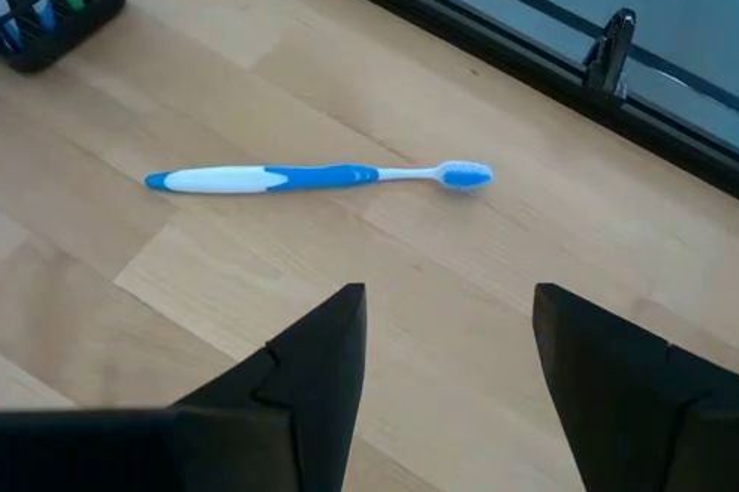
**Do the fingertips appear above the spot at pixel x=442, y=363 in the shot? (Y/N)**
Y

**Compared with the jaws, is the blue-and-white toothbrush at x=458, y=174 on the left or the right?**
right

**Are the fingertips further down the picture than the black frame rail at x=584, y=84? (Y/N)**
Y

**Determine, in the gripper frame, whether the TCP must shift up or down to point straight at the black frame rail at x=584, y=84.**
up

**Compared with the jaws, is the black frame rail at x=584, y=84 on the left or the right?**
right

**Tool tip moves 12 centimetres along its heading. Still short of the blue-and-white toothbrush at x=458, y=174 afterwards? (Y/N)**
Y

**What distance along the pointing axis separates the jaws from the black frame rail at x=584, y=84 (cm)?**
22.0 centimetres

